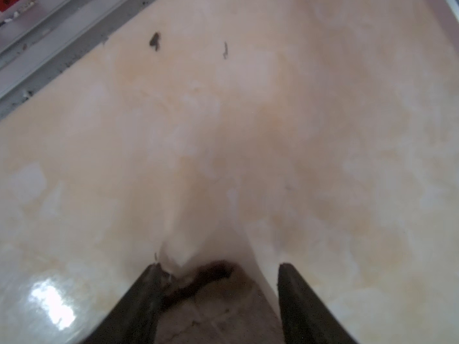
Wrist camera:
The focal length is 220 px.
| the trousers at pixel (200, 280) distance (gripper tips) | 1.2 centimetres. |
